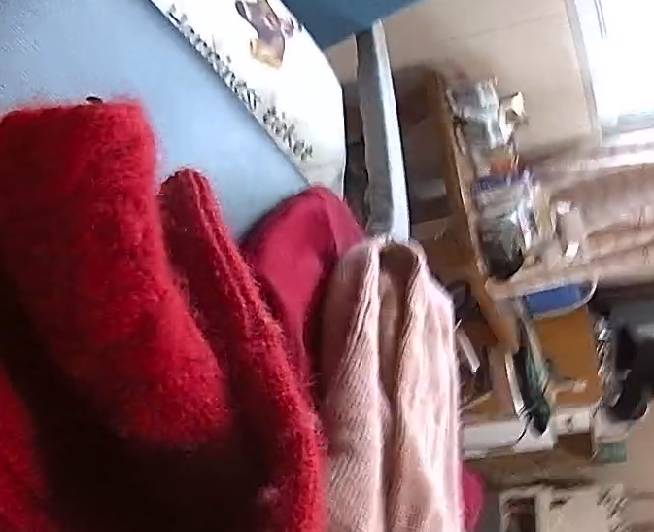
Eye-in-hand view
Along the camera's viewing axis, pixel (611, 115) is 1.6 m out.
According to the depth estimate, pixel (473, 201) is 1.3 m from the camera.
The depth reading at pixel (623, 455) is 2.6 m.
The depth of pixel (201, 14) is 0.6 m.
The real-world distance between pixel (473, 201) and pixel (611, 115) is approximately 0.7 m.
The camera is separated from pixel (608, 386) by 2.2 m.
